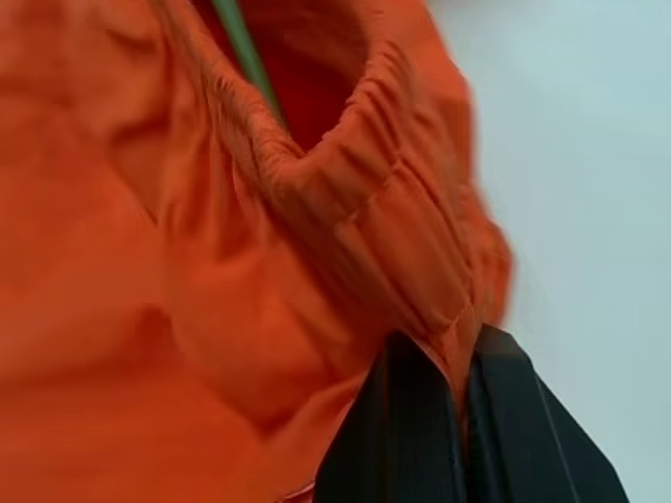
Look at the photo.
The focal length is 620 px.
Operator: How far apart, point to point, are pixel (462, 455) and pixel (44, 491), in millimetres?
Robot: About 125mm
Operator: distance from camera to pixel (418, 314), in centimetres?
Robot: About 7.1cm
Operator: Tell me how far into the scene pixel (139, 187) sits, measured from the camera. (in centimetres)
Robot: About 19.3cm
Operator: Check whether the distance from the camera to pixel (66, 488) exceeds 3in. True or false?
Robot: True
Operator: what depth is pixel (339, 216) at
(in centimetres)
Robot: About 7.0cm
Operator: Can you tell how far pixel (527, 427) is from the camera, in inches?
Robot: About 2.6in
